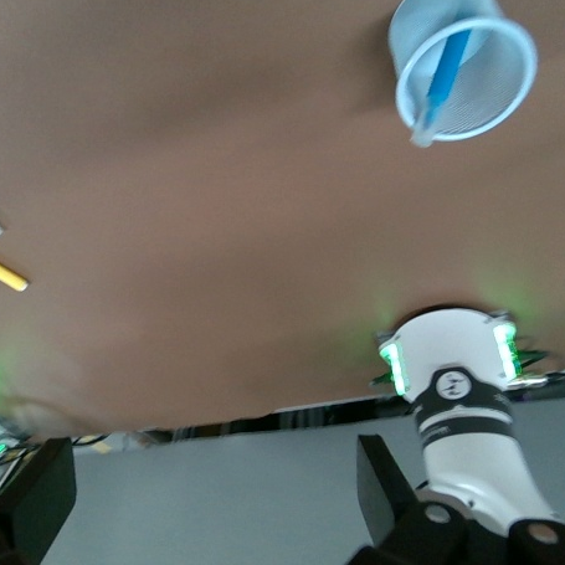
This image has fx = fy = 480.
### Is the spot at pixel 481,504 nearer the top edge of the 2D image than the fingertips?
no

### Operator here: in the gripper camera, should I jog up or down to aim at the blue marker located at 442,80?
up

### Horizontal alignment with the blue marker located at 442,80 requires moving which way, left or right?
right

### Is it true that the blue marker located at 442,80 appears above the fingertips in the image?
yes

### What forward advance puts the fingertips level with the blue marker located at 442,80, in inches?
roughly 8 inches

